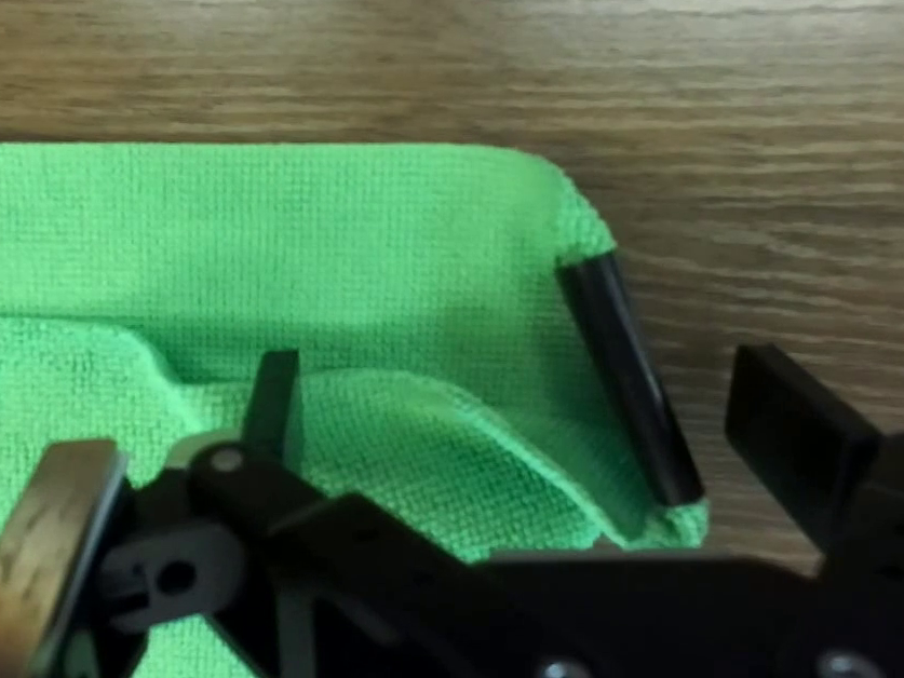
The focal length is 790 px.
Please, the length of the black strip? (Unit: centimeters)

I'd put the black strip at 5.4 centimeters.

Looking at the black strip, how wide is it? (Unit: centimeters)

That'd be about 1.1 centimeters.

